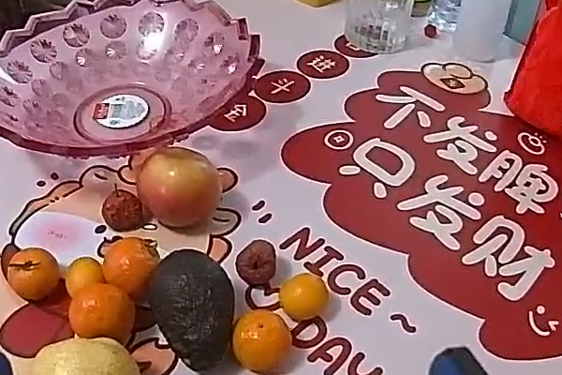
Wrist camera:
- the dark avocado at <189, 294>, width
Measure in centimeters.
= 5.3
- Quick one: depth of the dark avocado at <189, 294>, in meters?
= 0.360
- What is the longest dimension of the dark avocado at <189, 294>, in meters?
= 0.077
